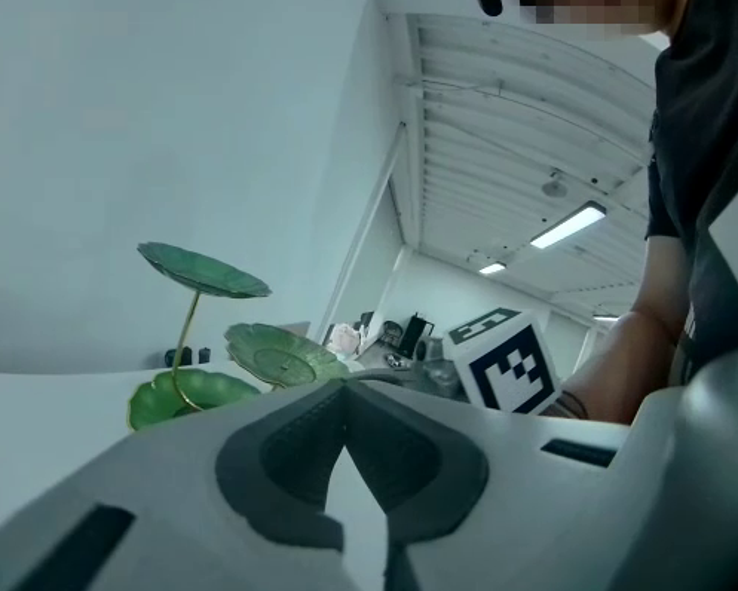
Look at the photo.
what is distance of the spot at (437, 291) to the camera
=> 523.9 cm
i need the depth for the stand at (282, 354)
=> 36.7 cm
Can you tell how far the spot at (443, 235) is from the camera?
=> 440.5 cm
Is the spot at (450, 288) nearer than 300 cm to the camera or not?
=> no
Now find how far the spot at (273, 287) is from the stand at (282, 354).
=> 61.8 cm
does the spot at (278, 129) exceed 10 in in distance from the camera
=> yes
